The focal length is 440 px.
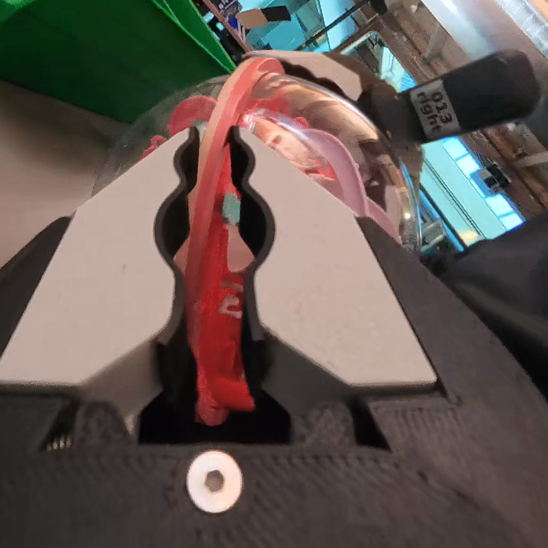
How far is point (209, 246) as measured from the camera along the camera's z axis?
0.443ft

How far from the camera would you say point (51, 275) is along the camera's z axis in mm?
77

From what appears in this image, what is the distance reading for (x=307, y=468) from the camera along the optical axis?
5.8 centimetres

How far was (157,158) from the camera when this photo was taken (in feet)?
0.352

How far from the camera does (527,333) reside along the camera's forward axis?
0.286m

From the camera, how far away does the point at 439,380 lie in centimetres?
7.2

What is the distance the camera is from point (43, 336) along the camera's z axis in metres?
0.069

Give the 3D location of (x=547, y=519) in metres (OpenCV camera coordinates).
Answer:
(0.030, 0.026, 0.061)

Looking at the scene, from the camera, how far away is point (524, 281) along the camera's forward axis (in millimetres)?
328

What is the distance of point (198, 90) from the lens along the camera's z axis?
160 millimetres
